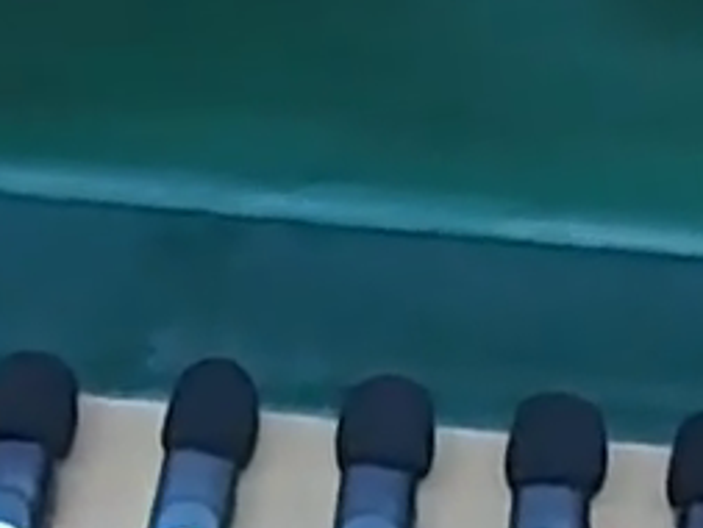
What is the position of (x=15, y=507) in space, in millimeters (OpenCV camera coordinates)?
(-65, 47, 334)

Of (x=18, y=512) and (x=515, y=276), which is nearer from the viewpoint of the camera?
(x=18, y=512)

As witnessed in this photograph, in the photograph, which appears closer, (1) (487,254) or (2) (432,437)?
(2) (432,437)

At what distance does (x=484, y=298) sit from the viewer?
399mm

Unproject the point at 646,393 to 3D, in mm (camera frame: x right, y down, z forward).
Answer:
(66, 29, 387)

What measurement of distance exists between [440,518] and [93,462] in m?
0.07

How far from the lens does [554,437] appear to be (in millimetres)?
343

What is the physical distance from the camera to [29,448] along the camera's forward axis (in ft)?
1.13

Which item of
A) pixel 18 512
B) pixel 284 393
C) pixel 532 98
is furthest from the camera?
pixel 532 98

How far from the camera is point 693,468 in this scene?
339 mm

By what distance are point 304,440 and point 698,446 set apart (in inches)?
3.19

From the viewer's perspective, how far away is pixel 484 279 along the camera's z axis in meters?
0.40

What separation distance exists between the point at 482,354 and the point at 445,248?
0.105ft

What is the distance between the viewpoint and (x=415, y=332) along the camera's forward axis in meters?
0.39

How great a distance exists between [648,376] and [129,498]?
122 mm

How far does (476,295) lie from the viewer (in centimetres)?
40.0

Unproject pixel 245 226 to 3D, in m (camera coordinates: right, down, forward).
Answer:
(-0.025, -0.009, 0.415)

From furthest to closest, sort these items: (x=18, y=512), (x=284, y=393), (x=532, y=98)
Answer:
(x=532, y=98), (x=284, y=393), (x=18, y=512)

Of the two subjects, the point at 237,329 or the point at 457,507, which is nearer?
the point at 457,507

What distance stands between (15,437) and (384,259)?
103 mm

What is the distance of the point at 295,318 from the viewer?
395mm

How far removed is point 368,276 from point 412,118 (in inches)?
3.31

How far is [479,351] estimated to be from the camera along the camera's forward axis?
0.39 m
